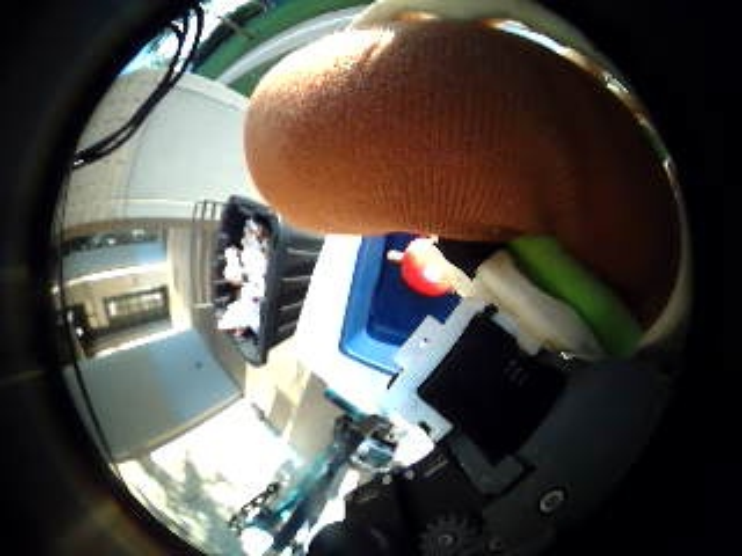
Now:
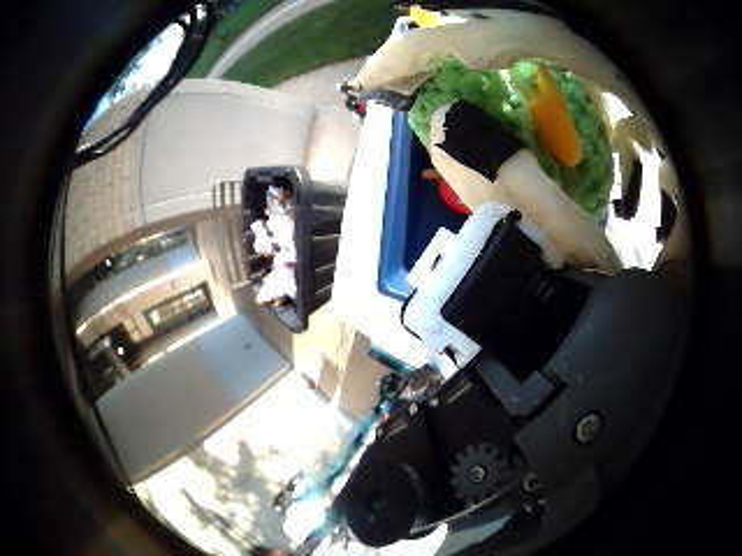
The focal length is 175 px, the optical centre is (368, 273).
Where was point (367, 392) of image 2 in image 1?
[319, 431]
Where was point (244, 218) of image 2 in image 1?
[219, 241]
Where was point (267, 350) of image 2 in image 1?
[219, 373]
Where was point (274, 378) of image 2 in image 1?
[224, 403]
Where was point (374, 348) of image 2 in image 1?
[329, 391]
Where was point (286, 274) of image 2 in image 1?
[251, 307]
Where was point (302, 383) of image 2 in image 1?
[252, 413]
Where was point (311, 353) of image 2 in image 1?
[265, 384]
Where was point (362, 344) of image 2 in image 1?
[318, 385]
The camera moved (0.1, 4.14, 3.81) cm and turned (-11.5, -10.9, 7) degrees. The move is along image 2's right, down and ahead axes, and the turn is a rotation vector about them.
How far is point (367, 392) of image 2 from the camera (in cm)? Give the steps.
In image 1: (319, 431)
Lens distortion: too large to triangulate
Depth by eye ~ 192.3 cm
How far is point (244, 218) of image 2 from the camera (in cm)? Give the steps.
In image 1: (219, 241)
Lens distortion: too large to triangulate
Depth by eye ~ 58.4 cm
